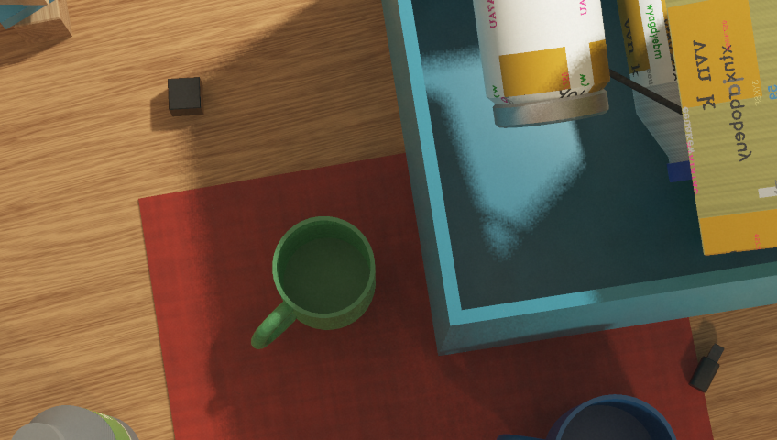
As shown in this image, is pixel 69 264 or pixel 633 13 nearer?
pixel 633 13

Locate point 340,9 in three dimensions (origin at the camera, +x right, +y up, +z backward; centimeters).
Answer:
(-3.6, 15.7, -126.8)

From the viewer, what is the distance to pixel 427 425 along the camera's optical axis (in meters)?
1.218

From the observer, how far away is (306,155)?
1250 mm

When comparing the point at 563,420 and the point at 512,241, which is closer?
the point at 563,420

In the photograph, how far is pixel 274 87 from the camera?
125.9 cm

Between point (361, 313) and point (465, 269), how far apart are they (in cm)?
8.3

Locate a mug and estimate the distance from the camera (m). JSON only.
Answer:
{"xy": [320, 278], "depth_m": 1.230}

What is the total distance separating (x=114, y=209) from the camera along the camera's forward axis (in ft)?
4.079

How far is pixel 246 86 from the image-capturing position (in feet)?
4.129

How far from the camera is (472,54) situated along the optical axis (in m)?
1.259

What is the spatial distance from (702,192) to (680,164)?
0.232m

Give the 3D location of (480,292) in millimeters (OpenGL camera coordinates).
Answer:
(67, -53, -1230)

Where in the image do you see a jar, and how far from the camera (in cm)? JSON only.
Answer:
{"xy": [542, 60], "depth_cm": 103.8}

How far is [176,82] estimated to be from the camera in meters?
1.235

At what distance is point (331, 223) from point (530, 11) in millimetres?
223

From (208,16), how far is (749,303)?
1.467ft

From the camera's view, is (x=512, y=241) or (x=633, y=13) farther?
(x=512, y=241)

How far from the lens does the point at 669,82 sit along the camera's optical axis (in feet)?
3.760
